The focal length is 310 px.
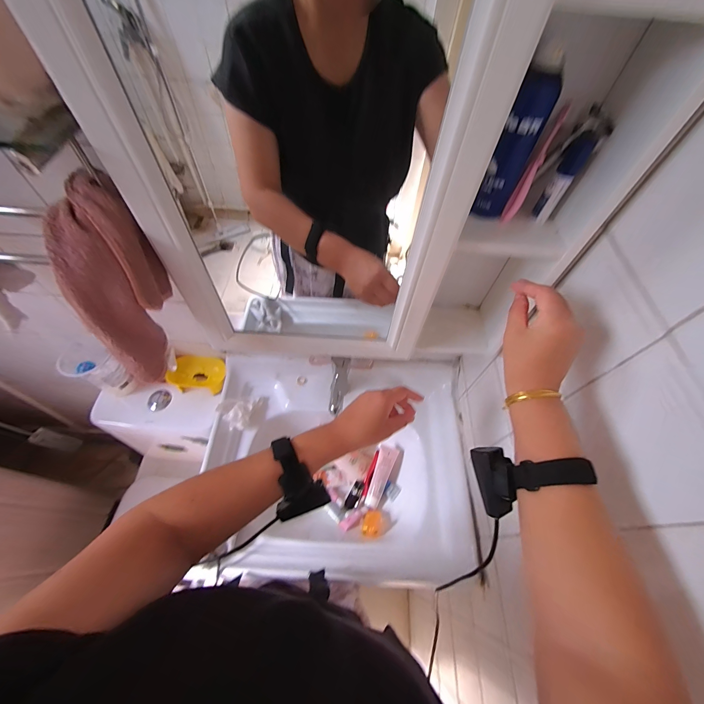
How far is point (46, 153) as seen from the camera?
0.896 ft

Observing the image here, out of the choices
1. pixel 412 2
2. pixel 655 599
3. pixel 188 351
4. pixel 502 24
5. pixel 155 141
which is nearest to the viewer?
pixel 502 24

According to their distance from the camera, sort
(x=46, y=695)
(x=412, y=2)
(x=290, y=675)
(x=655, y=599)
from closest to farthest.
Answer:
(x=46, y=695)
(x=290, y=675)
(x=655, y=599)
(x=412, y=2)

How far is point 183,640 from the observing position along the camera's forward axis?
0.226 m

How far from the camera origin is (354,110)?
0.663m

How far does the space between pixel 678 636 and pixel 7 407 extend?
77.00 inches

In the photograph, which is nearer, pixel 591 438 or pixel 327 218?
pixel 591 438

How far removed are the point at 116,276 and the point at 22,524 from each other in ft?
3.128

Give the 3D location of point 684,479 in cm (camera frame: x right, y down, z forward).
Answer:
(28.6, 11.0, 26.7)

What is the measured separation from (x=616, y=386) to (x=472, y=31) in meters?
0.352

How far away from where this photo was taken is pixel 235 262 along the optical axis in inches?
85.93

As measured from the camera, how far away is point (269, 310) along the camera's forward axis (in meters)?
0.955

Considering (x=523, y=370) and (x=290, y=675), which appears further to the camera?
(x=523, y=370)

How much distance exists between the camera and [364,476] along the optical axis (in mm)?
808

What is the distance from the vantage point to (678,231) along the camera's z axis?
0.943ft

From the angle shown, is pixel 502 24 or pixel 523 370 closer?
pixel 502 24

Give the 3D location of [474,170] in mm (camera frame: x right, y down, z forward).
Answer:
(112, -166, 284)

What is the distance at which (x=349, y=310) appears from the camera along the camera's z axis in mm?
1054

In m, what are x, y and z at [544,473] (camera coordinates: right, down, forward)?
(0.180, 0.113, 0.290)

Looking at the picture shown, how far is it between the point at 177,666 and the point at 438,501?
1.996ft

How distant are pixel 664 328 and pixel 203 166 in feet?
8.586

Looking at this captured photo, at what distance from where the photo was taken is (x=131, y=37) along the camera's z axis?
1.597m

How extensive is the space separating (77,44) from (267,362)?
0.661 metres
